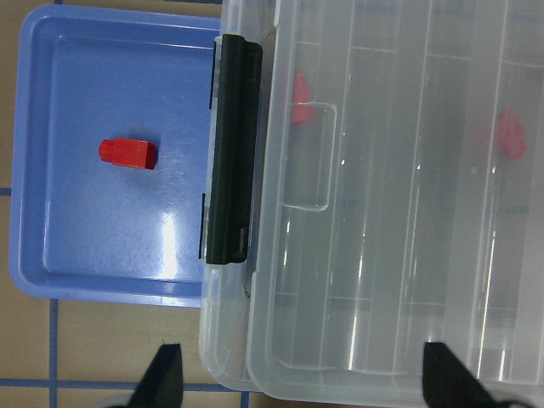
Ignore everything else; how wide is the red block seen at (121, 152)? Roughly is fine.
3 cm
